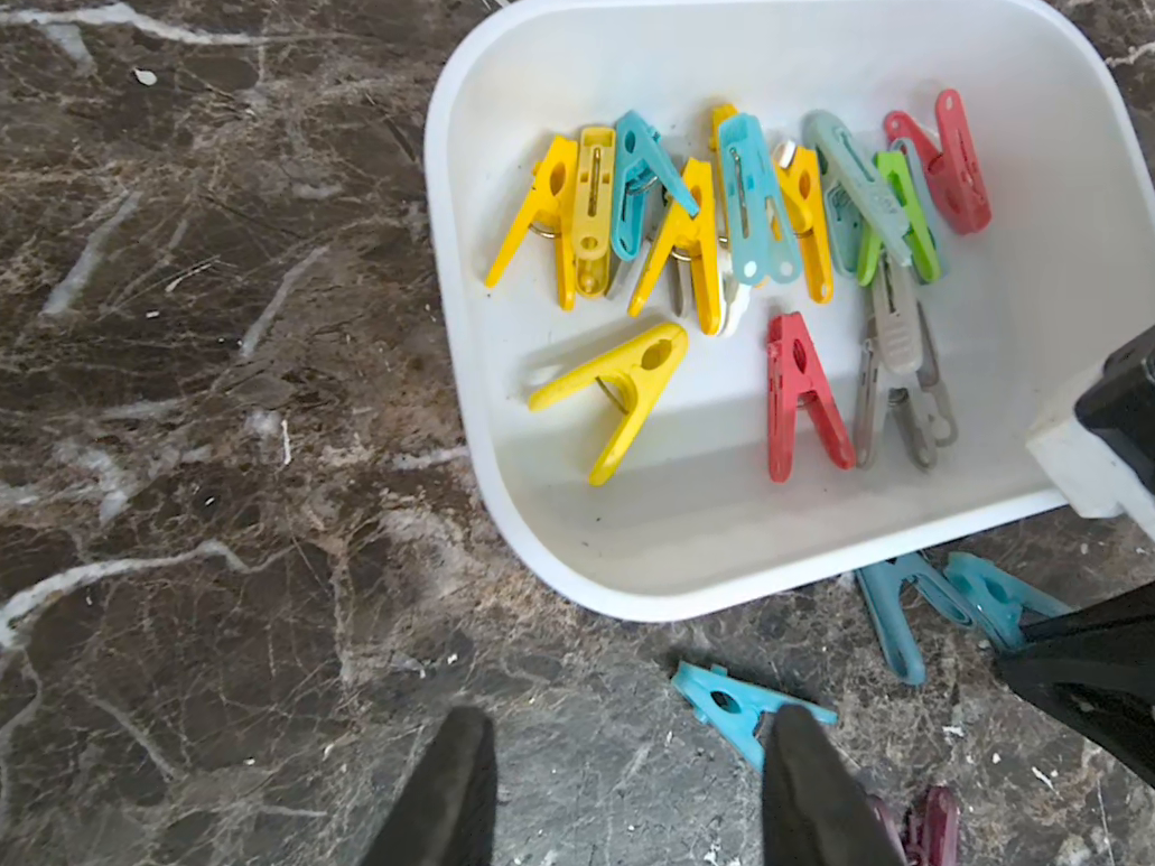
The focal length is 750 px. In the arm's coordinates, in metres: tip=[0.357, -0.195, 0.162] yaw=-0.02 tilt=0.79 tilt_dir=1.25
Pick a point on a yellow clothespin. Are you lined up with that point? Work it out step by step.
Yellow clothespin: pixel (632, 370)
Where the gripper would land, going straight down: (490, 636)
Error right in the image ~ 0.040 m
Error up in the image ~ 0.078 m
Image right, in the arm's axes = (cos(yaw), sin(yaw)) = (cos(-0.02), sin(-0.02)) = (1.000, -0.020)
Image up, in the arm's axes = (-sin(yaw), cos(yaw)) = (0.020, 1.000)
Move = error right * image right + error up * image up = 0.040 * (1.000, -0.020) + 0.078 * (0.020, 1.000) = (0.042, 0.077) m
New position = tip + move = (0.357, -0.195) + (0.042, 0.077) = (0.399, -0.118) m
Distance to move = sqrt(0.042**2 + 0.077**2) = 0.088 m
Lined up (within 0.02 m)? 0.088 >= 0.02, so no
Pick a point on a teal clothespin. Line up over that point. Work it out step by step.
Teal clothespin: pixel (729, 701)
Where the gripper would land, going straight down: (490, 636)
Error right in the image ~ 0.077 m
Error up in the image ~ -0.020 m
Image right, in the arm's axes = (cos(yaw), sin(yaw)) = (cos(-0.02), sin(-0.02)) = (1.000, -0.020)
Image up, in the arm's axes = (-sin(yaw), cos(yaw)) = (0.020, 1.000)
Move = error right * image right + error up * image up = 0.077 * (1.000, -0.020) + (-0.020) * (0.020, 1.000) = (0.077, -0.022) m
New position = tip + move = (0.357, -0.195) + (0.077, -0.022) = (0.434, -0.217) m
Distance to move = sqrt(0.077**2 + (-0.022)**2) = 0.080 m
Already lined up (within 0.02 m)? 0.080 >= 0.02, so no
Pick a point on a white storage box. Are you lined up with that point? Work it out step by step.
White storage box: pixel (685, 538)
Where the gripper would land, going straight down: (490, 636)
Error right in the image ~ 0.061 m
Error up in the image ~ 0.028 m
Image right, in the arm's axes = (cos(yaw), sin(yaw)) = (cos(-0.02), sin(-0.02)) = (1.000, -0.020)
Image up, in the arm's axes = (-sin(yaw), cos(yaw)) = (0.020, 1.000)
Move = error right * image right + error up * image up = 0.061 * (1.000, -0.020) + 0.028 * (0.020, 1.000) = (0.062, 0.027) m
New position = tip + move = (0.357, -0.195) + (0.062, 0.027) = (0.419, -0.168) m
Distance to move = sqrt(0.062**2 + 0.027**2) = 0.068 m
Lined up (within 0.02 m)? 0.068 >= 0.02, so no
